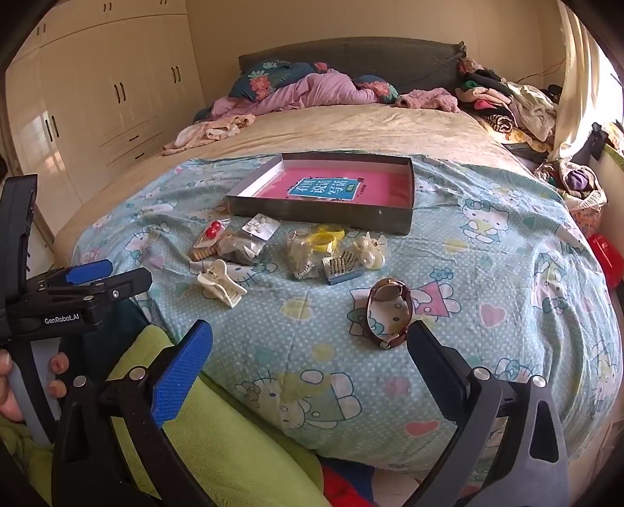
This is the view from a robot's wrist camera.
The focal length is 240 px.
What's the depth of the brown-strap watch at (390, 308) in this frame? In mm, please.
240

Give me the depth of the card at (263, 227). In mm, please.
328

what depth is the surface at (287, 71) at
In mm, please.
1282

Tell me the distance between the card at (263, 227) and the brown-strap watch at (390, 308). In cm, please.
19.9

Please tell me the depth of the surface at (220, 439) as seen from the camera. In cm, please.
16.3

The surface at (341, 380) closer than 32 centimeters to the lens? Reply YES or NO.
YES.

